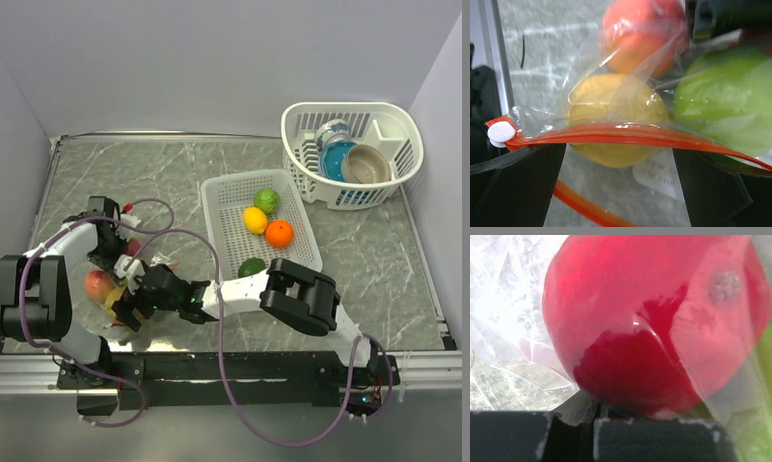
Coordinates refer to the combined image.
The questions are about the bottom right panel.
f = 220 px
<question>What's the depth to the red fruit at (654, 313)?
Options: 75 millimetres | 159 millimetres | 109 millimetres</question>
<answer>75 millimetres</answer>
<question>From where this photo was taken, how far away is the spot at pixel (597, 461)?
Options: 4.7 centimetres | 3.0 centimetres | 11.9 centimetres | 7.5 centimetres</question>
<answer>3.0 centimetres</answer>
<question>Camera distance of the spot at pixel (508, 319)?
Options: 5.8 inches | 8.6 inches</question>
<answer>5.8 inches</answer>
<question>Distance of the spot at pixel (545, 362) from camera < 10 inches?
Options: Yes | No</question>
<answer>Yes</answer>
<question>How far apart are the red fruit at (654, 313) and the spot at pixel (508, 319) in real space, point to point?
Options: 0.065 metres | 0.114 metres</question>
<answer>0.114 metres</answer>
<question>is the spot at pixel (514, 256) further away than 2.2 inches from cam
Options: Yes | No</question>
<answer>Yes</answer>
